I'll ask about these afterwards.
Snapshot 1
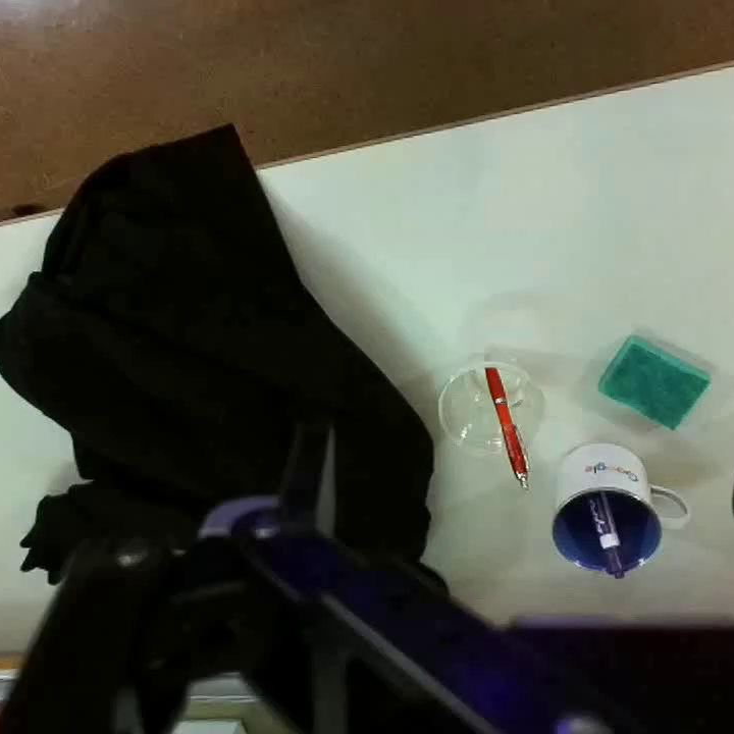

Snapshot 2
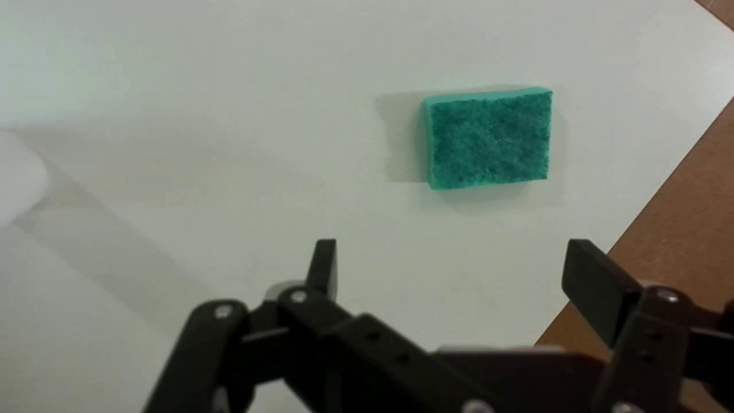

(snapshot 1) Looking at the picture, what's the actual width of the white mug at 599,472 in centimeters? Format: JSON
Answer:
{"result_cm": 9.0}
